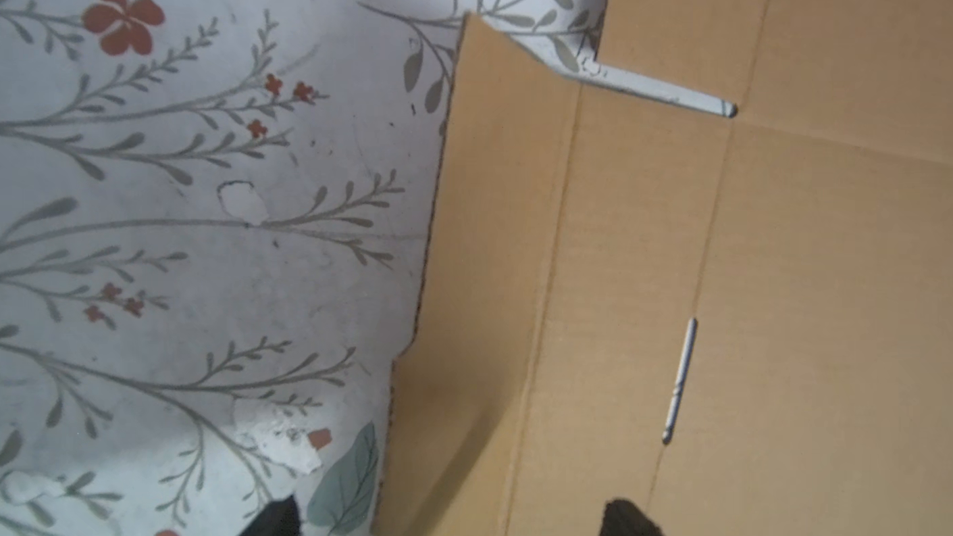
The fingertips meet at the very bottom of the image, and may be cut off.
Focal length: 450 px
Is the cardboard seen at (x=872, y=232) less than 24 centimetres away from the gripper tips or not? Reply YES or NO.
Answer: YES
